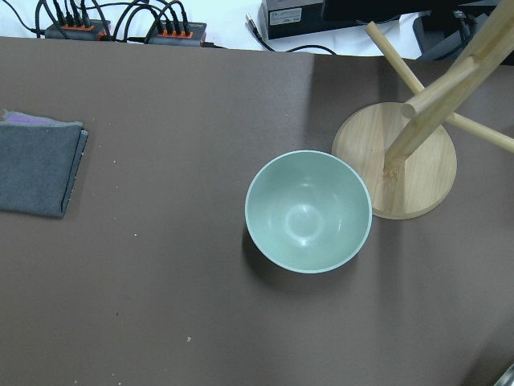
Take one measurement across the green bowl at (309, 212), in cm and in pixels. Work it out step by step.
Real span ≈ 13.4 cm
Edge pixels: (245, 211), (371, 211)
Span in pixels = 371 - 245 = 126 px
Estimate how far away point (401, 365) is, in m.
0.40
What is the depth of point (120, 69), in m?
0.52
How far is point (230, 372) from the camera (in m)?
0.41
